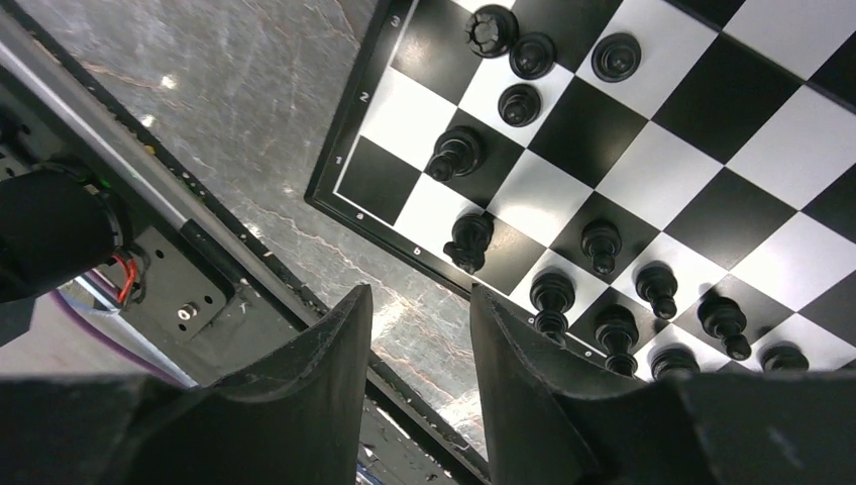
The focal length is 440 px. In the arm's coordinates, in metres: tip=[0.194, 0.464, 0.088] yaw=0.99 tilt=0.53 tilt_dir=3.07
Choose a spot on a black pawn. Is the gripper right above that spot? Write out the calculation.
Black pawn: at (721, 315)
Spot straight below the gripper: (441, 255)
Error right in the picture ~ 0.112 m
Error up in the picture ~ -0.022 m
Picture right, in the arm's axes = (cos(yaw), sin(yaw)) = (cos(0.99), sin(0.99)) = (0.549, 0.836)
Picture up, in the arm's axes = (-sin(yaw), cos(yaw)) = (-0.836, 0.549)
Move = error right * picture right + error up * picture up = 0.112 * (0.549, 0.836) + (-0.022) * (-0.836, 0.549) = (0.080, 0.082) m
Goal = tip + move = (0.194, 0.464) + (0.080, 0.082) = (0.274, 0.546) m
Distance to move = sqrt(0.080**2 + 0.082**2) = 0.115 m
Lined up (within 0.02 m)? 0.115 >= 0.02, so no
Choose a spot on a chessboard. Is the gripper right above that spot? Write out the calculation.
Chessboard: at (602, 143)
Spot straight below the gripper: (441, 255)
Error right in the picture ~ 0.056 m
Error up in the picture ~ 0.044 m
Picture right, in the arm's axes = (cos(yaw), sin(yaw)) = (cos(0.99), sin(0.99)) = (0.549, 0.836)
Picture up, in the arm's axes = (-sin(yaw), cos(yaw)) = (-0.836, 0.549)
Move = error right * picture right + error up * picture up = 0.056 * (0.549, 0.836) + 0.044 * (-0.836, 0.549) = (-0.006, 0.071) m
Goal = tip + move = (0.194, 0.464) + (-0.006, 0.071) = (0.188, 0.535) m
Distance to move = sqrt((-0.006)**2 + 0.071**2) = 0.071 m
Lined up (within 0.02 m)? 0.071 >= 0.02, so no
